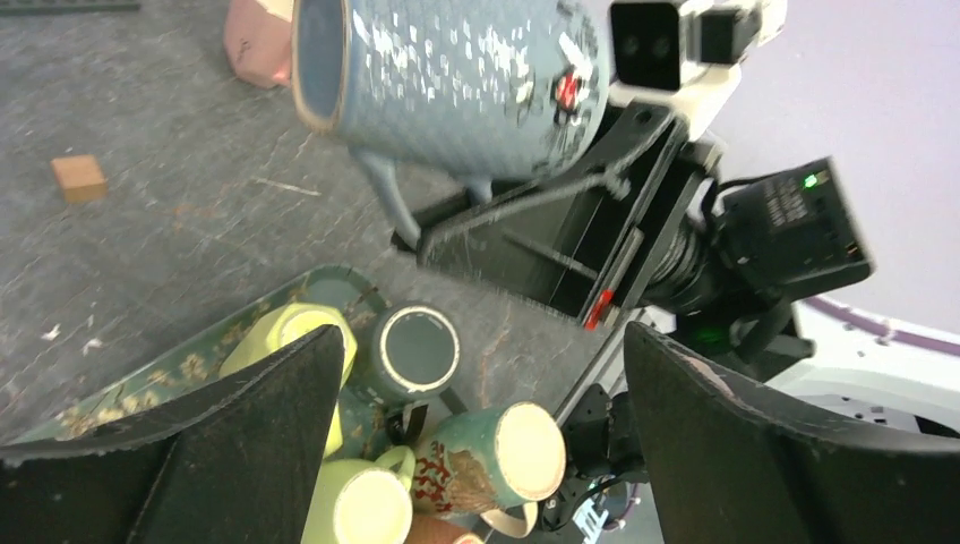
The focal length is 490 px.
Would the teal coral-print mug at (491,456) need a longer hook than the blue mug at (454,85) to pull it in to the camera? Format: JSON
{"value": "yes"}
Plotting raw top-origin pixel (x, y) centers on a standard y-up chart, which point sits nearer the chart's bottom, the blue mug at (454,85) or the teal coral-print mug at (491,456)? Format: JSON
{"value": "the blue mug"}
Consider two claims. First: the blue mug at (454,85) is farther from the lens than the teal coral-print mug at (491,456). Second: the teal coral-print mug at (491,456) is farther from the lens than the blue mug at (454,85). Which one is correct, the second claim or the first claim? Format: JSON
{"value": "the second claim"}
